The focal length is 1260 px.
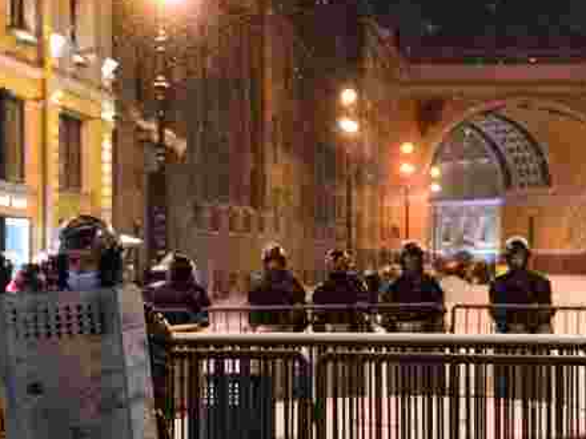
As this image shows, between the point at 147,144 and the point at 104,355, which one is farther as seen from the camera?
the point at 147,144

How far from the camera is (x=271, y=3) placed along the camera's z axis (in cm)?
5429

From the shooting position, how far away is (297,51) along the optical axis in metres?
60.3

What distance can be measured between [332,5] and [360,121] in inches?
258

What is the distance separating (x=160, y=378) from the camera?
18.7 ft

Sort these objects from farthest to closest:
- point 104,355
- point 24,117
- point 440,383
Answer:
point 24,117 > point 440,383 > point 104,355

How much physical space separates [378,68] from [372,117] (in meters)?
3.31

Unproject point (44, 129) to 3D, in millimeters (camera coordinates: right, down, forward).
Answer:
(-5683, -2056, 30220)

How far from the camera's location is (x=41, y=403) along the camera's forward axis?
208 inches

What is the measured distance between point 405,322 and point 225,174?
31250 mm

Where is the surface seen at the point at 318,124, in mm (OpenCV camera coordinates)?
(1363, -4880, 65522)

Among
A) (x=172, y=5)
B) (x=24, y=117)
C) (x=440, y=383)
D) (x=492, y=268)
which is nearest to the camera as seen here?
(x=440, y=383)

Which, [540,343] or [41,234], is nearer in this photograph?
[540,343]

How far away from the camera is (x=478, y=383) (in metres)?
6.49

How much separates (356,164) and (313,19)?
10578 millimetres

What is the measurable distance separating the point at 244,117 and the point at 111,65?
14.7 m

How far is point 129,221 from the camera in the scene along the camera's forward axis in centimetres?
3670

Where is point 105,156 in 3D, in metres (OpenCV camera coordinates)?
(-4.86, -1.64, 34.10)

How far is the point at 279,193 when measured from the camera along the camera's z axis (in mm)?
54709

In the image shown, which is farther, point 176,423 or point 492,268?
point 492,268

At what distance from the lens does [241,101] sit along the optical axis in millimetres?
48370

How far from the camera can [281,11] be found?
56894 millimetres

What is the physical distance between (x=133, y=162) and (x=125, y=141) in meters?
0.85
